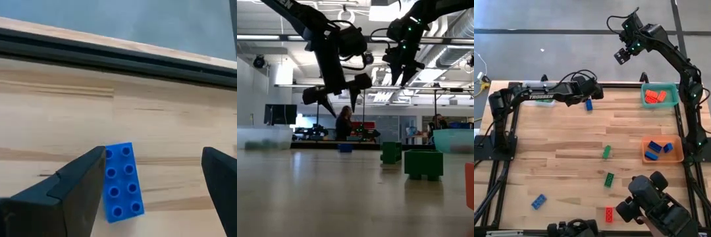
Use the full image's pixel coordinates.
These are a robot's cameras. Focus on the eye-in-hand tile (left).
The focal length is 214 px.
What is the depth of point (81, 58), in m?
0.215
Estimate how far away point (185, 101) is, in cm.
24.9
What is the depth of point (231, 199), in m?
0.080
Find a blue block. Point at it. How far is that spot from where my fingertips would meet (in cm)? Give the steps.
Where the fingertips would meet: pixel (158, 157), depth ≈ 11.0 cm
Blue block: pixel (122, 181), depth ≈ 18.6 cm
Ahead = object depth − fingertip depth = 18.6 − 11.0 = 7.6 cm
Right of the fingertips ≈ -2.4 cm
Down from the fingertips ≈ 3.4 cm
Distance = √(ahead² + right² + down²) = √(7.6² + (-2.4)² + 3.4²) = 8.7 cm
